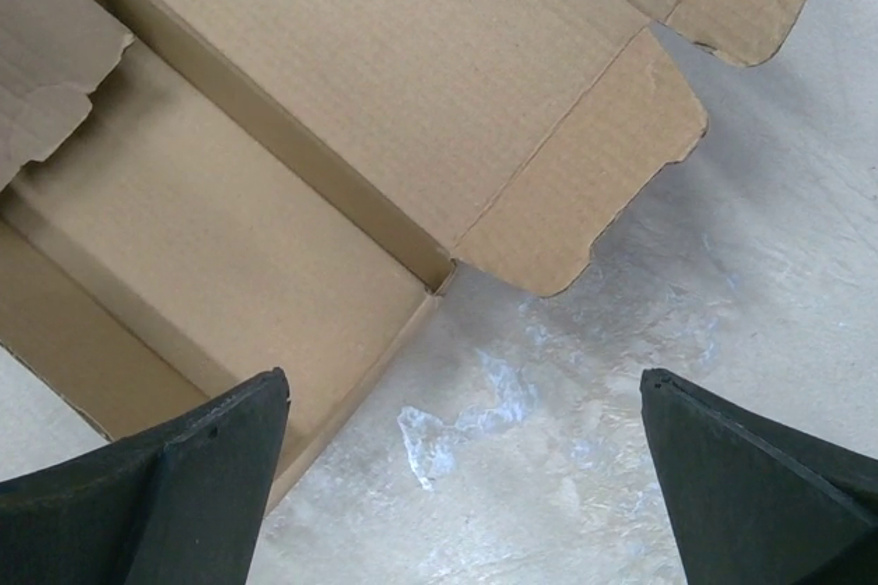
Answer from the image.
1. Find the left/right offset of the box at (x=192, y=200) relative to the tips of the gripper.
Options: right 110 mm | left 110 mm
left 110 mm
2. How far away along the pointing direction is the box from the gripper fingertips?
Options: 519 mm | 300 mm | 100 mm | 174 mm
100 mm
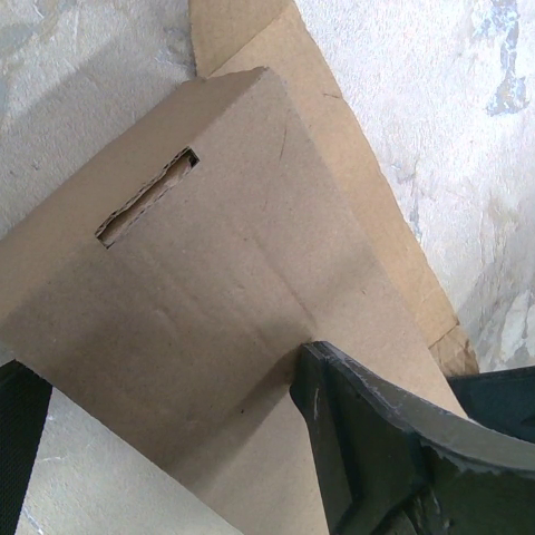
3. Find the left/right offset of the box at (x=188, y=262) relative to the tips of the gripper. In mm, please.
right 3 mm
